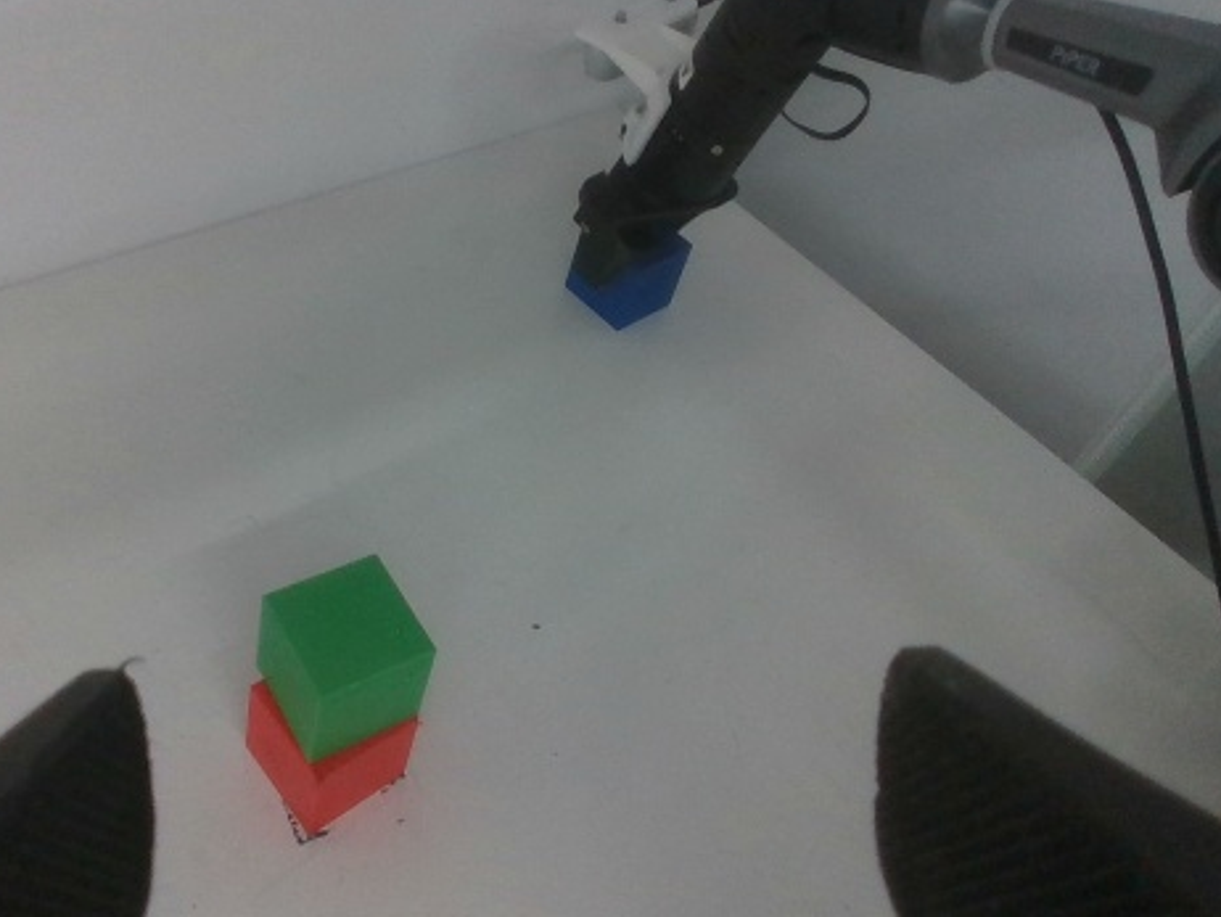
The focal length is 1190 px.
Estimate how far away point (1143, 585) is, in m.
0.66
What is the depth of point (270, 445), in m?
0.64
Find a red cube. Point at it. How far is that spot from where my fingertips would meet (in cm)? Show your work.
Where the fingertips would meet: pixel (523, 734), depth ≈ 11.9 cm
Red cube: pixel (323, 786), depth ≈ 46.3 cm
Forward = object depth - fingertip depth = 46.3 - 11.9 = 34.4 cm
Right of the fingertips ≈ -6.7 cm
Down from the fingertips ≈ 10.3 cm
Distance = √(forward² + right² + down²) = √(34.4² + (-6.7)² + 10.3²) = 36.5 cm
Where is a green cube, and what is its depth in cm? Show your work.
Pixel: (347, 651)
Edges: (310, 578), (380, 730)
Size in the image = √((380 - 310)² + (730 - 578)²) = 167 px
True size ≈ 6.6 cm
Distance from the camera = focal length · true size / size in the image = 1190 · 6.6 / 167 = 47.0 cm
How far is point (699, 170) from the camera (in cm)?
63.3
